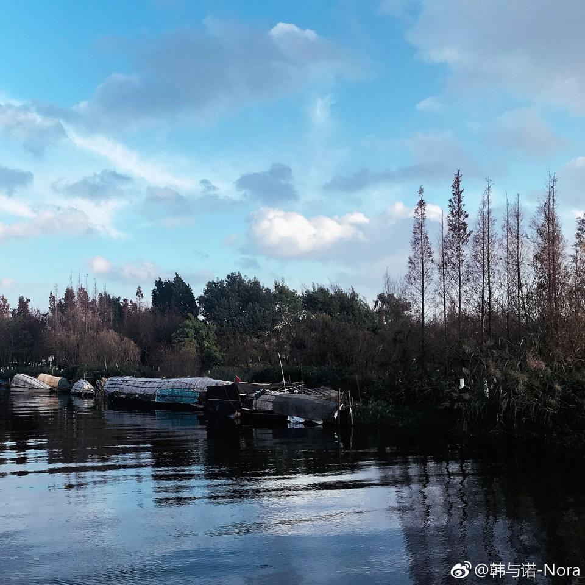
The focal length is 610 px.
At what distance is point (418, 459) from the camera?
16.2m

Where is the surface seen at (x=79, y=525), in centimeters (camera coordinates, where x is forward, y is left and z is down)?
(969, 339, 371)

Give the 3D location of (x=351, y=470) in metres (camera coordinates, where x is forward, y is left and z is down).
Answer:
(14.62, -1.43, 4.28)

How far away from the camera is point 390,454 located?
677 inches

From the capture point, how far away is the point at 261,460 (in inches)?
638

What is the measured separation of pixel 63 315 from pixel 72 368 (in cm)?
1980

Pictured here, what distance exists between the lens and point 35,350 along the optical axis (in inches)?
2940

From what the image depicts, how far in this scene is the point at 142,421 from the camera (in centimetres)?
2919

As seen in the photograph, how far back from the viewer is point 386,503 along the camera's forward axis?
1100 cm

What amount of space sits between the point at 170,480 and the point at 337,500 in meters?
4.11

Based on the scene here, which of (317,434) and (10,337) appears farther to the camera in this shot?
(10,337)

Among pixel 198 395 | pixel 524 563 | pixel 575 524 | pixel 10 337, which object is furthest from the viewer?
pixel 10 337

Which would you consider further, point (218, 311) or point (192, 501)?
point (218, 311)

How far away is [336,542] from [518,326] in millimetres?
16587

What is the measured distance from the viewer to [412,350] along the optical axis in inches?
1209

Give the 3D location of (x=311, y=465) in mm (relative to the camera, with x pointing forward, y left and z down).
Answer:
(15422, -471, 4375)

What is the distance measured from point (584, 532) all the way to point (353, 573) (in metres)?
3.90

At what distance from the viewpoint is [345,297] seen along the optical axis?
1939 inches

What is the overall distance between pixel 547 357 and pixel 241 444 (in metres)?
10.4

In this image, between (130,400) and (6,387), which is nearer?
(130,400)

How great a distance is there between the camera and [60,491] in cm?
1241

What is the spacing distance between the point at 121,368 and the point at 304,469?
4193cm

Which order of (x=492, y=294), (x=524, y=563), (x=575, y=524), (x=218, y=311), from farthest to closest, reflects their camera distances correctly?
(x=218, y=311) → (x=492, y=294) → (x=575, y=524) → (x=524, y=563)
